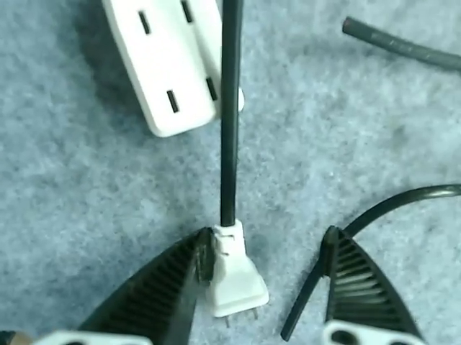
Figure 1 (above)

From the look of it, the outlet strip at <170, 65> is 9cm from the camera.
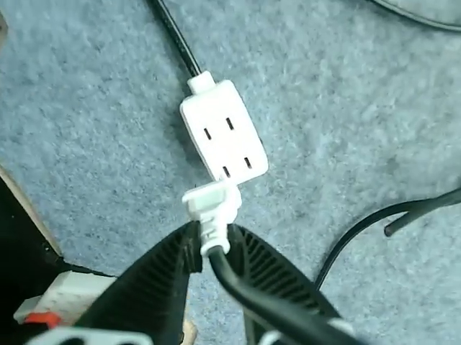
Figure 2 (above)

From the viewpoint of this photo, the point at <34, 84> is 16cm away.
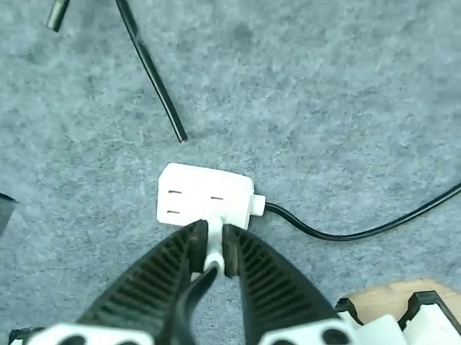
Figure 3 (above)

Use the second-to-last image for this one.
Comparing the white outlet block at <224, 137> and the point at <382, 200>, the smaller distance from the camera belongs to the white outlet block at <224, 137>.
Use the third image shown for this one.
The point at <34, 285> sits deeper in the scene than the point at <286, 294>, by 12cm.
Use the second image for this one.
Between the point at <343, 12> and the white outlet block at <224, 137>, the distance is 8cm.
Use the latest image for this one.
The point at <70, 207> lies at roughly 19cm from the camera.
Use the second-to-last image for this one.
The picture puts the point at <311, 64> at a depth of 16cm.
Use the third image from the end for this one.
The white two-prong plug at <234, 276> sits 11cm from the camera.
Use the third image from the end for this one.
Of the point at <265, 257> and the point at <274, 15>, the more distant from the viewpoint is the point at <265, 257>.
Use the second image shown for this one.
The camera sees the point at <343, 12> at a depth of 15cm.
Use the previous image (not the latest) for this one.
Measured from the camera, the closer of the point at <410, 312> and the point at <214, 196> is the point at <214, 196>.
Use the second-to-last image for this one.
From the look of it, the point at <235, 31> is 15cm from the camera.
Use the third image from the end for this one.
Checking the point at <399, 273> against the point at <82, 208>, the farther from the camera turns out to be the point at <399, 273>.
